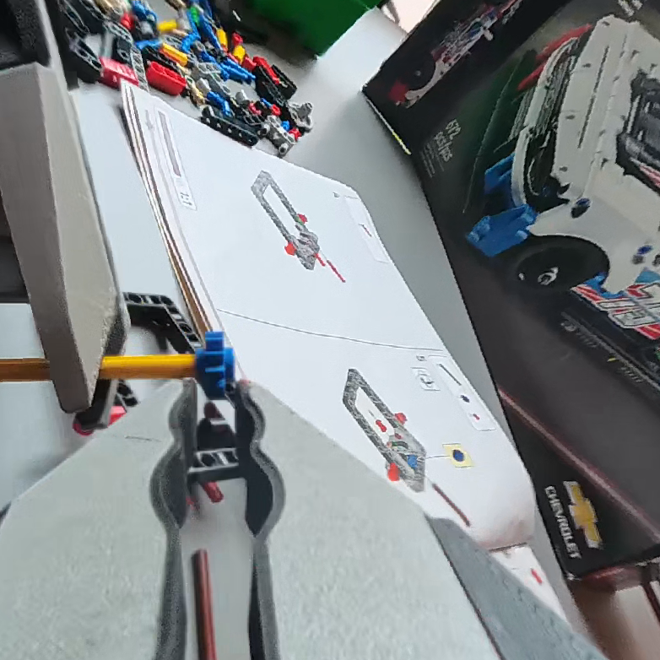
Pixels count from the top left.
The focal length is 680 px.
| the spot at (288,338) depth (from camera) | 333 millimetres |
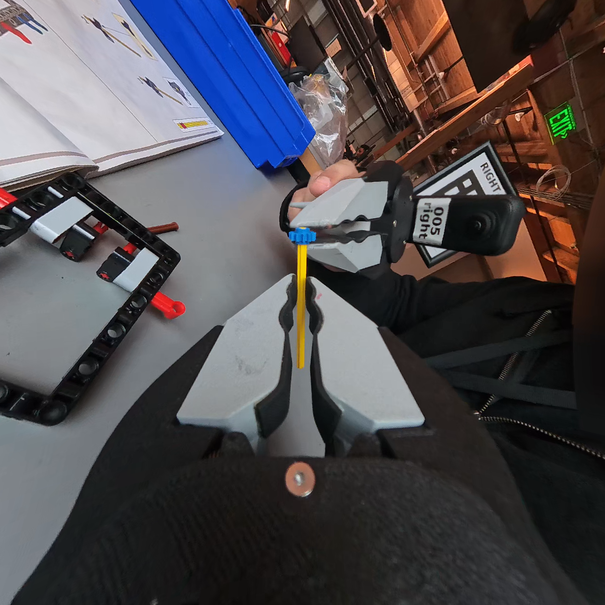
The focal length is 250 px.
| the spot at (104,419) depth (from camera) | 100 millimetres |
